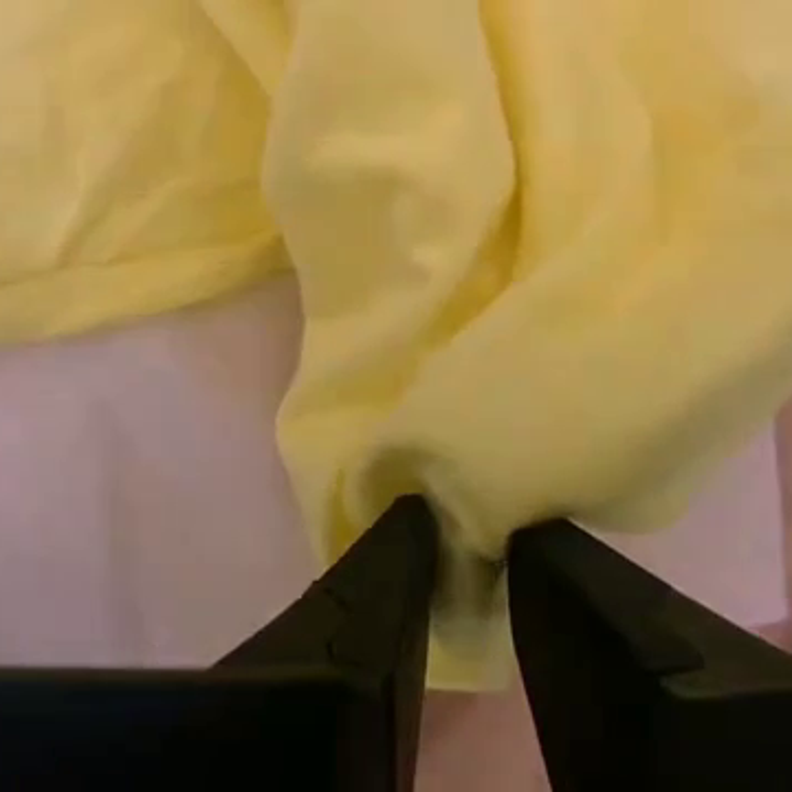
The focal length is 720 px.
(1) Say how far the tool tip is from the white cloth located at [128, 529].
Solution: Close to 75 mm.
